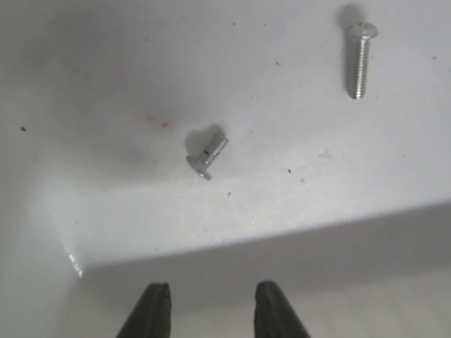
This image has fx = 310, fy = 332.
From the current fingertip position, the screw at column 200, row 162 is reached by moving 0.7 cm left, 2.7 cm up and 3.0 cm forward.
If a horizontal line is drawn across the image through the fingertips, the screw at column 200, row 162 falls above it.
